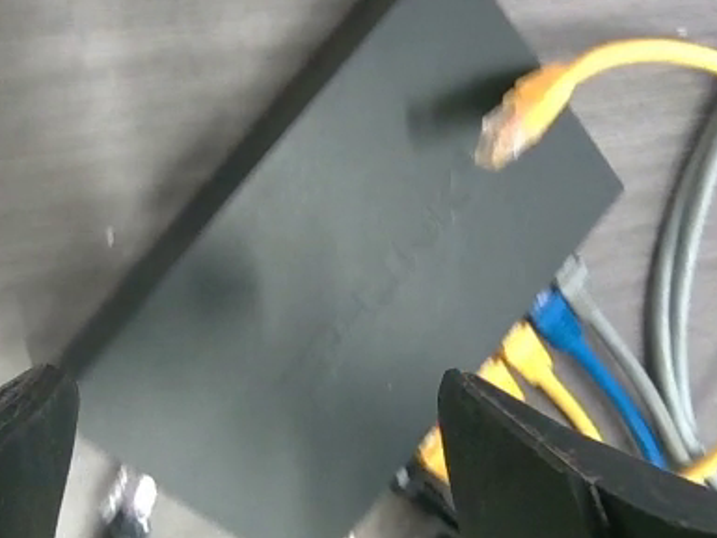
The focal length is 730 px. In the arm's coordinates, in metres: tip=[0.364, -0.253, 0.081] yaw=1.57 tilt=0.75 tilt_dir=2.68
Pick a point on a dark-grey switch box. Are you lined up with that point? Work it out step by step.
Dark-grey switch box: pixel (261, 367)
Going straight down, the gripper lands at: (200, 338)
Offset right in the image: about 0.017 m
Offset up in the image: about -0.010 m
Image right, in the arm's axes = (cos(yaw), sin(yaw)) = (cos(1.57), sin(1.57)) = (0.001, 1.000)
Image up, in the arm's axes = (-sin(yaw), cos(yaw)) = (-1.000, 0.001)
Move = offset right * image right + offset up * image up = 0.017 * (0.001, 1.000) + (-0.010) * (-1.000, 0.001) = (0.010, 0.017) m
Target = tip + move = (0.364, -0.253) + (0.010, 0.017) = (0.374, -0.236) m
Distance to move = sqrt(0.010^2 + 0.017^2) = 0.01972 m
Lined up (within 0.02 m)? 0.01972 < 0.02, so yes
